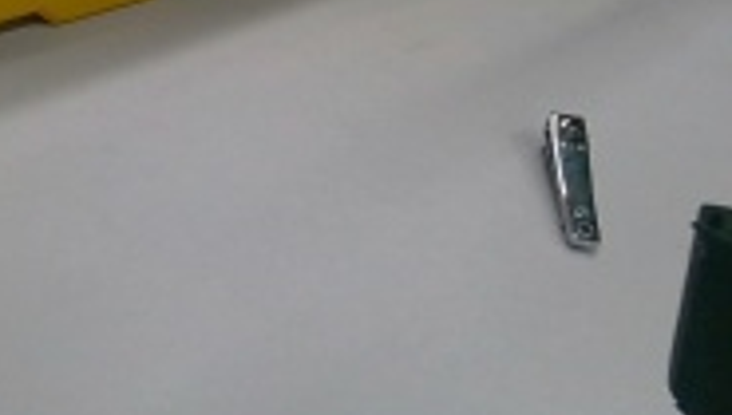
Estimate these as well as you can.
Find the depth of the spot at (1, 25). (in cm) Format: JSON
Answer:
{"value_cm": 30}
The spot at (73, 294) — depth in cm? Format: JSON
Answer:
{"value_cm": 22}
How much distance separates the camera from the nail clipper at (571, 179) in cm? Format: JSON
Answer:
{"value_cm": 30}
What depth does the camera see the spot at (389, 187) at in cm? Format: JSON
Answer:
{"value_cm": 28}
